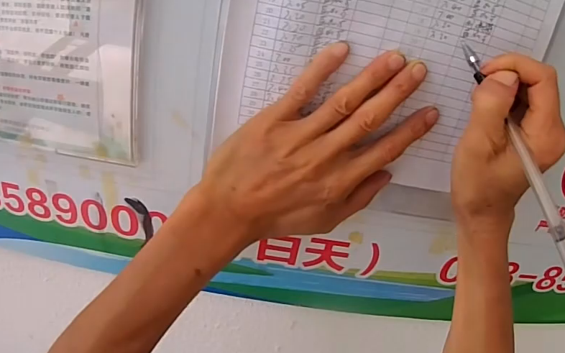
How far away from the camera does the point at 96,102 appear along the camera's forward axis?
0.292 m

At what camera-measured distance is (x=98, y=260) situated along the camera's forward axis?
395 millimetres

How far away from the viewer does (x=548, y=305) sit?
0.404 meters

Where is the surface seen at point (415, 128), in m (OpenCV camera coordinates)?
(0.088, -0.031, 0.280)

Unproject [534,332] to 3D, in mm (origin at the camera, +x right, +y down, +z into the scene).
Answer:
(439, 282, 652)

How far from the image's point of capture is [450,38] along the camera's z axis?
0.255m

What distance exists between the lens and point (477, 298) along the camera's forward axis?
0.289 metres

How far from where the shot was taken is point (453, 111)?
0.282 meters

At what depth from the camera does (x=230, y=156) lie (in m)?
0.292

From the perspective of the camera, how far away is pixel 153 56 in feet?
0.918

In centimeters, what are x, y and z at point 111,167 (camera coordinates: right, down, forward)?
(-13.6, -0.6, 33.1)

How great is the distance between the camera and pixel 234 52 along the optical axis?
268 mm

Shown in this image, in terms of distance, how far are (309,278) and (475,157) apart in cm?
19.7

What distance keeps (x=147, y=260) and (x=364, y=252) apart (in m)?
0.185
